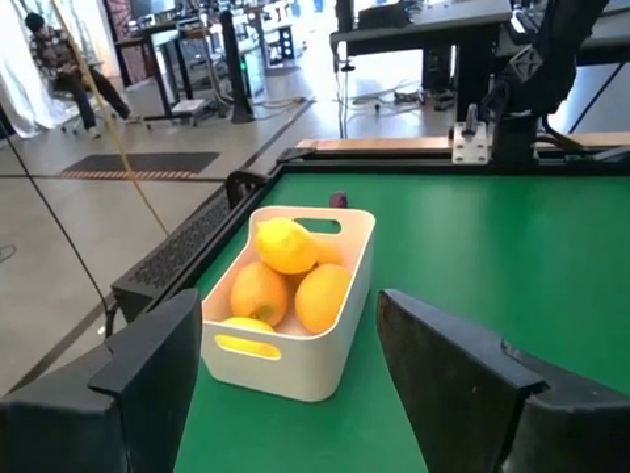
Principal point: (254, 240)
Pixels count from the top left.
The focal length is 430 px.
Question: Where would the yellow lemon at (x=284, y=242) be in the camera's coordinate system (x right, y down, z forward)? Give x, y, z in mm.
Answer: (29, 2, 406)

